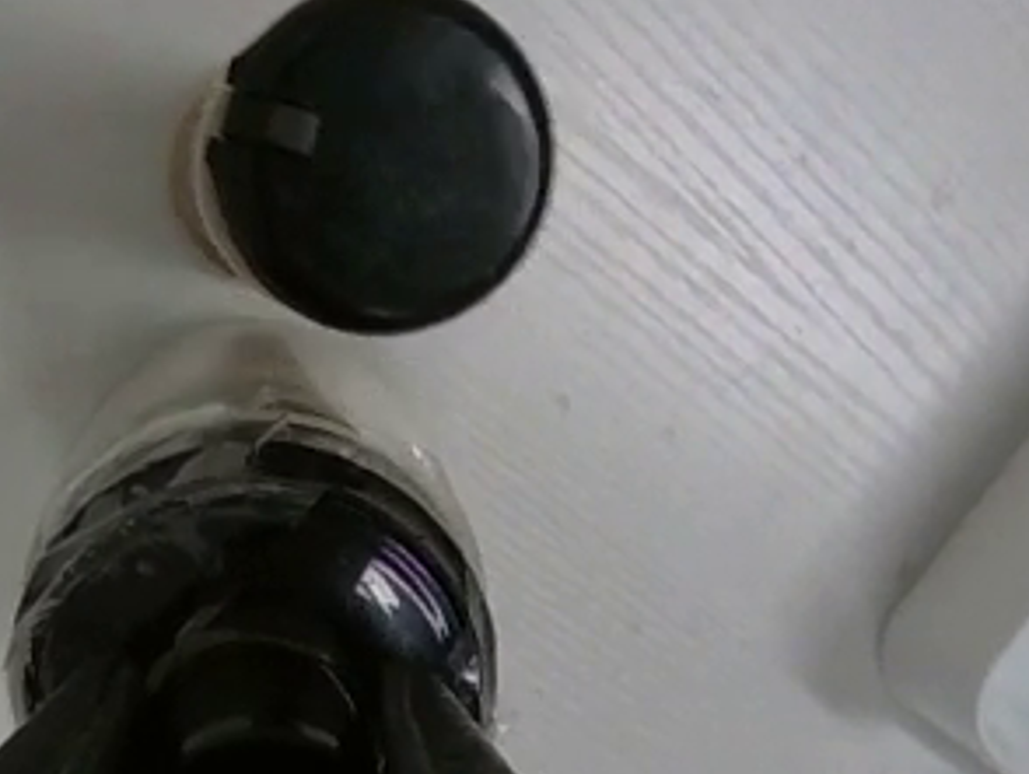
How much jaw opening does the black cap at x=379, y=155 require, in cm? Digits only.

4.0

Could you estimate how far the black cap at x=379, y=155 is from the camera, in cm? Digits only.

16.0

